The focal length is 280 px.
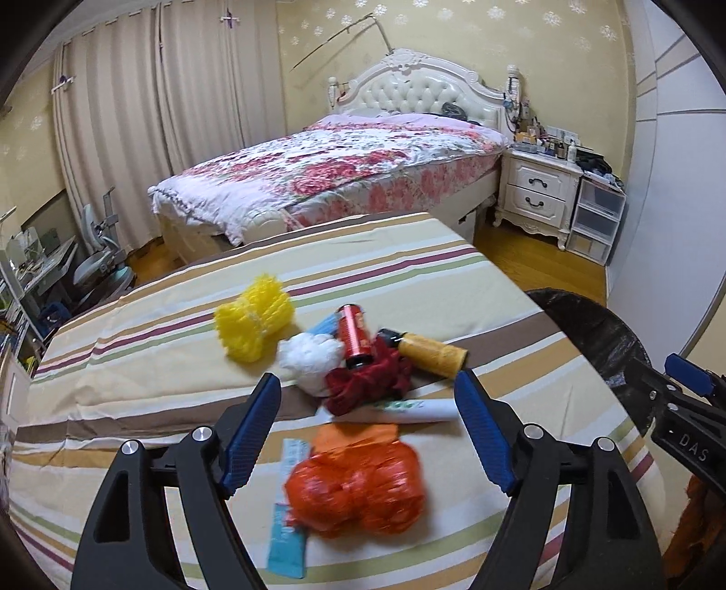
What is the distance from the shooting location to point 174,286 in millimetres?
332

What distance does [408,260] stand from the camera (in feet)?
1.04

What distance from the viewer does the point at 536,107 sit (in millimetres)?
1332

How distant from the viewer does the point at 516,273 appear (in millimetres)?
1325

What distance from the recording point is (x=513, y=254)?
57.46 inches

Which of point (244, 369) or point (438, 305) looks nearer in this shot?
point (244, 369)

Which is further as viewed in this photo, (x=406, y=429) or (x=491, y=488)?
(x=406, y=429)

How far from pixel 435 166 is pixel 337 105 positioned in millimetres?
2158

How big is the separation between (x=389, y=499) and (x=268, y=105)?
3368 millimetres

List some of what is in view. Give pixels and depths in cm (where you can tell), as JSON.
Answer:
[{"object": "orange plastic bag", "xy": [358, 489], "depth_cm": 11.8}, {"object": "white crumpled wad", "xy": [311, 356], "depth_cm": 18.2}, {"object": "tan spool", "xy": [431, 358], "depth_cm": 19.3}, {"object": "floral bed", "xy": [340, 167], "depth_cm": 70.7}, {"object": "blue wrapper", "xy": [287, 545]}, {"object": "white nightstand", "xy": [536, 191], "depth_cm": 138.7}]

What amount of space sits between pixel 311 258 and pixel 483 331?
0.22 m

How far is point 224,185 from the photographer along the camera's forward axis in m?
0.71

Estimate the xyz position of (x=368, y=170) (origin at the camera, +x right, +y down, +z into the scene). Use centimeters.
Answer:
(0.4, -38.5, 73.4)

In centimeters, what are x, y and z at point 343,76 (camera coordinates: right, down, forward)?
(-23.7, -232.7, 213.0)

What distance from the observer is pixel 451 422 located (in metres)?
0.17

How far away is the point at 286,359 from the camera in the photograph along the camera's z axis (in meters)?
0.19

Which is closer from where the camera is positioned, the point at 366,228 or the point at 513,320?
the point at 513,320

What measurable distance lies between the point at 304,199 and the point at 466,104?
73.14 inches
